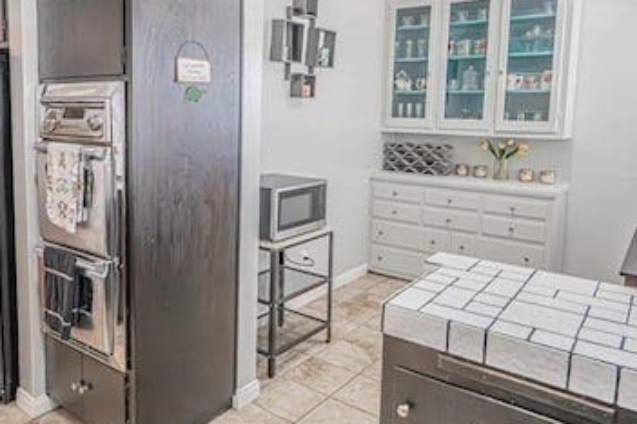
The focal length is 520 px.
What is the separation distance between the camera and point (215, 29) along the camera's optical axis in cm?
212

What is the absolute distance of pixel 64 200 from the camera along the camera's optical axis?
6.58ft

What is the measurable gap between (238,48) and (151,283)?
1.11 metres

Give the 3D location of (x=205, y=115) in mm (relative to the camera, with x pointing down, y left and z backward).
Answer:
(-420, 490, -2145)

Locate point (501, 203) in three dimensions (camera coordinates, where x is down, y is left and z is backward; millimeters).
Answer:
(-84, -1325, -4097)

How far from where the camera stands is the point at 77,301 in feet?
6.72

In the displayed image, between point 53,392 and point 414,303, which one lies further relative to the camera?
point 53,392

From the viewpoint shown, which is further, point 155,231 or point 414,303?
point 155,231

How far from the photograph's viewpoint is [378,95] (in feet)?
15.0

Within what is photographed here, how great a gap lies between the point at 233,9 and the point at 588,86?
9.85ft

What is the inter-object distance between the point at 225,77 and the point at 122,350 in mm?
1221

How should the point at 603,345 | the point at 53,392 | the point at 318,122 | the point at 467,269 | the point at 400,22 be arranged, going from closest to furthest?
the point at 603,345, the point at 467,269, the point at 53,392, the point at 318,122, the point at 400,22

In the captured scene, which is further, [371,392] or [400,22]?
[400,22]

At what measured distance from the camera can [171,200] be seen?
6.75ft

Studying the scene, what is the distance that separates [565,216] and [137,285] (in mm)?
3401

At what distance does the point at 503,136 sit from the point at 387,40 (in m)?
1.25

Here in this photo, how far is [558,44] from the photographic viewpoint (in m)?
3.94

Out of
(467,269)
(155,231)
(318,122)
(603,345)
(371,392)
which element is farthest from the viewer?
(318,122)

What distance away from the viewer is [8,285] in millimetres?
2329

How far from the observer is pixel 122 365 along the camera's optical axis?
2.02 metres

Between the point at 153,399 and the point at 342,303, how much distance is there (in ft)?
6.85

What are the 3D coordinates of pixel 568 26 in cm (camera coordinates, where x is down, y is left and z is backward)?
(-136, -177, -390)

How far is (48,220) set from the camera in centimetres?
211
